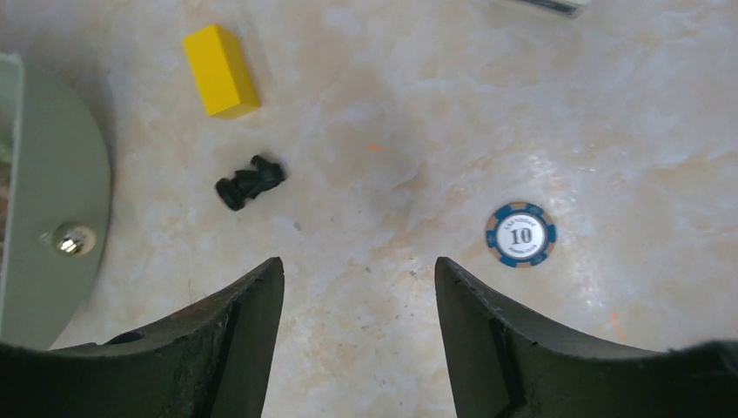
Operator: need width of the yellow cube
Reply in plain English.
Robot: About 33 millimetres, judging by the image.
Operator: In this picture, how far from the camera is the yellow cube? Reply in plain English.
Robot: Close to 227 millimetres.
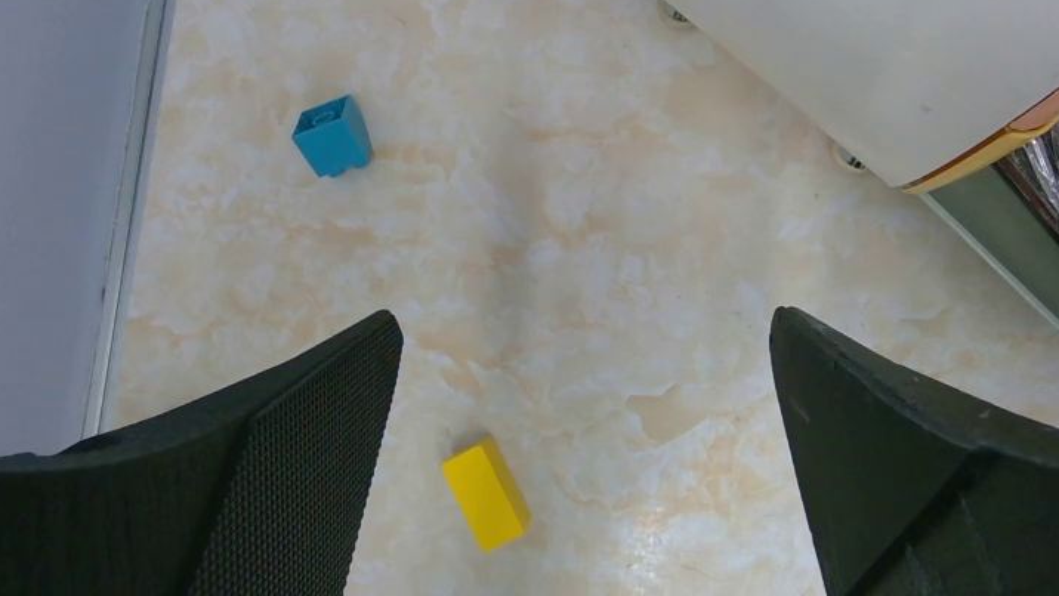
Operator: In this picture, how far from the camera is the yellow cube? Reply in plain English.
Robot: Close to 327 millimetres.
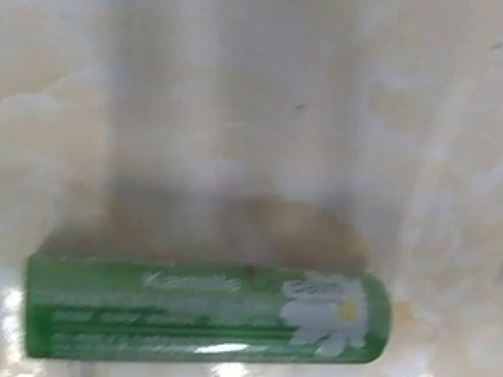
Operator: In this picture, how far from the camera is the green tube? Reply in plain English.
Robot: Close to 126 millimetres.
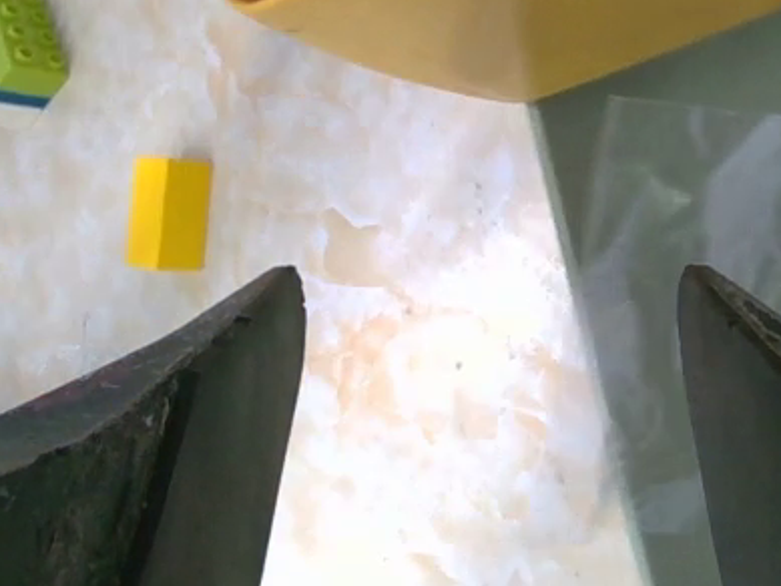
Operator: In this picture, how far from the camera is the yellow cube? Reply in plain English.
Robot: Close to 385 millimetres.
